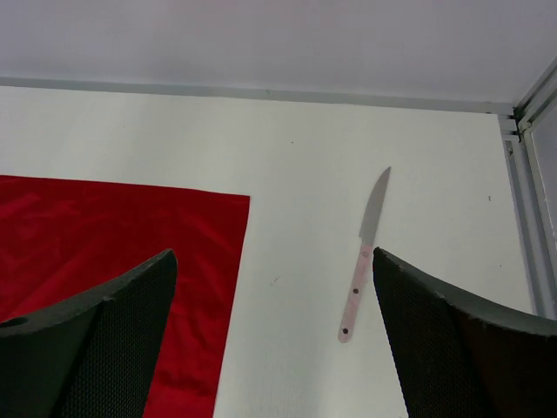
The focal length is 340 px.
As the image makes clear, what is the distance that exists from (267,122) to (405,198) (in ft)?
0.742

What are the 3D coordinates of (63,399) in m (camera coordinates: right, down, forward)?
(-0.041, 0.036, 0.065)

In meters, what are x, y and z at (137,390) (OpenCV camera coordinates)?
(-0.040, 0.052, 0.096)

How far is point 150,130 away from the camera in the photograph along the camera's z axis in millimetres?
522

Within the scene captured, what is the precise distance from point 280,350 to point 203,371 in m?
0.087

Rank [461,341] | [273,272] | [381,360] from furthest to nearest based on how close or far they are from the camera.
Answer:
[273,272], [381,360], [461,341]

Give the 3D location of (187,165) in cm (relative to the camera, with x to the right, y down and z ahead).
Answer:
(-12.8, -6.4, 48.8)

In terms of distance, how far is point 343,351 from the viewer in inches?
14.40

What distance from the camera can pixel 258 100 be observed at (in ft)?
1.751

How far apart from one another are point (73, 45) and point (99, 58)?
3.9 centimetres

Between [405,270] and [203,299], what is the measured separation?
33.0 centimetres

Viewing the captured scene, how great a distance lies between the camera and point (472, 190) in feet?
1.442

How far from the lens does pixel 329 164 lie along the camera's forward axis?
47.2 centimetres

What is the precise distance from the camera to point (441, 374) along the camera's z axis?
0.275 ft

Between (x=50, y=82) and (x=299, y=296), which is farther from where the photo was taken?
(x=50, y=82)

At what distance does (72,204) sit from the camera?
0.470 metres

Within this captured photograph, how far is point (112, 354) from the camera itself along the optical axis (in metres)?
0.083

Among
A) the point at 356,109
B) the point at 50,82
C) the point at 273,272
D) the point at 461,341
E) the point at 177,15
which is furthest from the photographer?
the point at 50,82

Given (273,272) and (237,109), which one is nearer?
(273,272)

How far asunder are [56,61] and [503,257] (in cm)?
72.6

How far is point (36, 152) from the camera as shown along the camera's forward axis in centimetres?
51.8

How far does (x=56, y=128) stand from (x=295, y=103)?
15.06 inches

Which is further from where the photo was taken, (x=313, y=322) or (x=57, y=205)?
(x=57, y=205)
